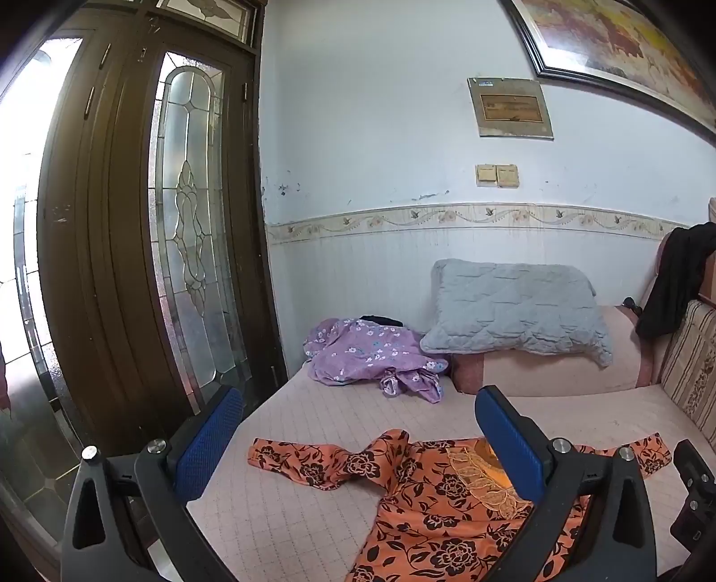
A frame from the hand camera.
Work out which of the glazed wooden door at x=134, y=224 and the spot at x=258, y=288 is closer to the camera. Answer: glazed wooden door at x=134, y=224
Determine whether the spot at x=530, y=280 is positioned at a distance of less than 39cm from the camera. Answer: No.
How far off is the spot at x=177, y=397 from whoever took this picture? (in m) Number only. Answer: 0.827
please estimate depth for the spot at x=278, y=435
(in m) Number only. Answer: 0.640
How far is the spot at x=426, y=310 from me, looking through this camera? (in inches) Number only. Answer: 44.1
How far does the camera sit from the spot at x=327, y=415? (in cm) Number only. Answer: 72.7
